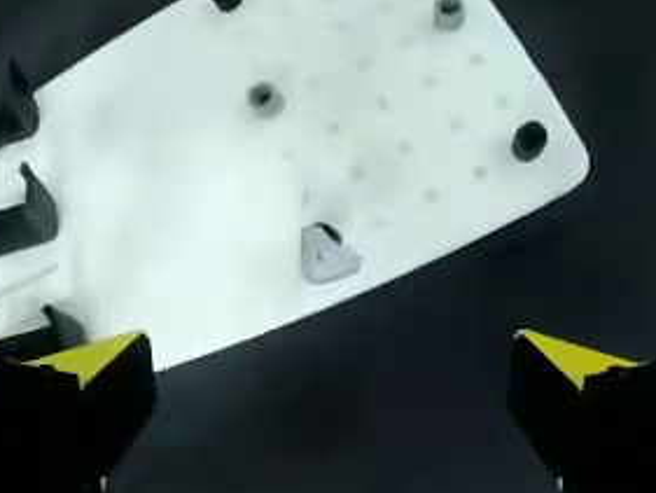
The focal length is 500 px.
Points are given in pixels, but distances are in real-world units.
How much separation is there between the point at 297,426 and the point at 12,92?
19.5cm

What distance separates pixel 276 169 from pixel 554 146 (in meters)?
0.10

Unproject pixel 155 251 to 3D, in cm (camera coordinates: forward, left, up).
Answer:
(19.3, 7.0, -0.3)

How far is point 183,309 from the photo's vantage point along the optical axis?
0.612 ft

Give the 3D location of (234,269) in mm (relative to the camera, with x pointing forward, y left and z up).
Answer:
(184, 35, -9)

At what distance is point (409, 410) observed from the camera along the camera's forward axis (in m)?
0.17

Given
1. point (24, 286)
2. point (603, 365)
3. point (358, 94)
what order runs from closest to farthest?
point (603, 365) → point (358, 94) → point (24, 286)

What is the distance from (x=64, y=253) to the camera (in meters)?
0.20

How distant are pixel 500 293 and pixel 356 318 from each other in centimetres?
5.2

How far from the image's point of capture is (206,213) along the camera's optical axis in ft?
0.62

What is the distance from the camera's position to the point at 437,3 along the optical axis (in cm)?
16.7

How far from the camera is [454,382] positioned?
16.6cm

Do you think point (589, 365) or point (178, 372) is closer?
point (589, 365)

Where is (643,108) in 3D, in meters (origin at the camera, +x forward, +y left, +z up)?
(0.159, -0.123, 0.050)

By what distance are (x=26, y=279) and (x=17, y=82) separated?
9.5 cm

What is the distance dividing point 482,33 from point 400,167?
64 mm

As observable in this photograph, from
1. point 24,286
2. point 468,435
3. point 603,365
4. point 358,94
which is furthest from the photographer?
point 24,286

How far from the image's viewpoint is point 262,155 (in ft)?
0.61

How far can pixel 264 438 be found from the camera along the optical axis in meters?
0.18

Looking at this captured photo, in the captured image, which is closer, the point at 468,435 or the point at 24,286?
the point at 468,435

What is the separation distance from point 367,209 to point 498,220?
1.82 inches

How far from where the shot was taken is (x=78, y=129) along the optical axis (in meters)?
0.21

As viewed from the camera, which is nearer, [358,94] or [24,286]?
[358,94]
